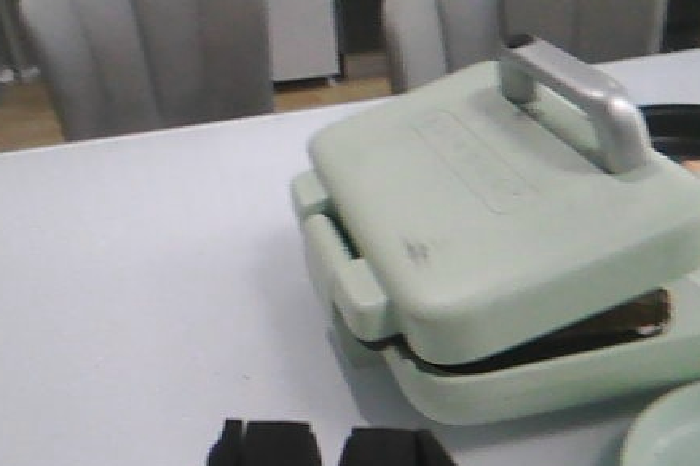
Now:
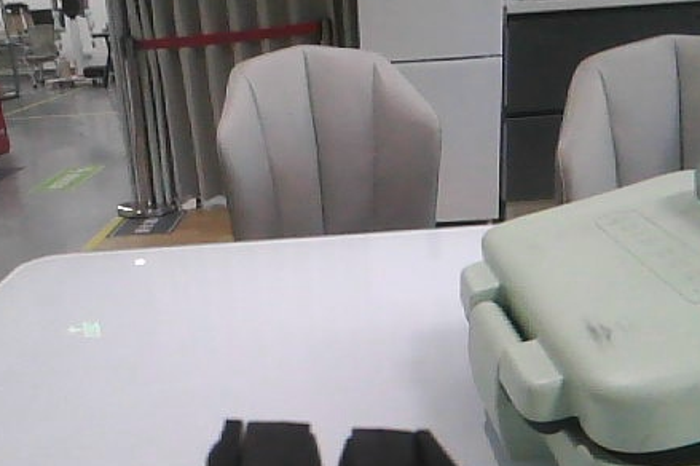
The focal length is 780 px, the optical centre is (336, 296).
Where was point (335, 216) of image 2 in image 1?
[167, 90]
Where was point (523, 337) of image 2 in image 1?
[353, 253]
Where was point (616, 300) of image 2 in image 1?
[432, 215]
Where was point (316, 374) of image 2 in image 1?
[159, 294]
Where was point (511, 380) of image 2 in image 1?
[343, 302]
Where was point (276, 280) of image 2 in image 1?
[107, 188]
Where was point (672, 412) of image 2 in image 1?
[481, 326]
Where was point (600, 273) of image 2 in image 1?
[418, 185]
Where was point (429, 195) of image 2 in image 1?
[262, 60]
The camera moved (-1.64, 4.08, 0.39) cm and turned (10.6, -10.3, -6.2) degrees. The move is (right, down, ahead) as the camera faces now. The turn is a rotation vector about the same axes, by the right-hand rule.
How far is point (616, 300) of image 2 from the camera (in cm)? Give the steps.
Match in image 1: (432, 215)
Lens distortion: small
Without the rotation = (432, 215) rotated by (-10.6, 10.3, 6.2) degrees = (580, 379)
Parallax in y = 379 − 300 = 79 px
Pixels from centre = 379 − 296 = 83 px
Depth = (focal length × move down − pixels from centre × move ahead) ÷ parallax = (780 × 4.08 − 83 × 0.39) ÷ 79 = (3182.4 − 32.37) ÷ 79 = 3150.03 ÷ 79 = 39.9 cm
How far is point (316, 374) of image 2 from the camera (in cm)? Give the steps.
Match in image 1: (159, 294)
Lens distortion: small
Without the rotation = (159, 294) rotated by (-10.6, 10.3, 6.2) degrees = (294, 427)
Parallax in y = 427 − 374 = 53 px
Pixels from centre = 427 − 296 = 131 px
Depth = (focal length × move down − pixels from centre × move ahead) ÷ parallax = (780 × 4.08 − 131 × 0.39) ÷ 53 = (3182.4 − 51.09) ÷ 53 = 3131.31 ÷ 53 = 59.1 cm
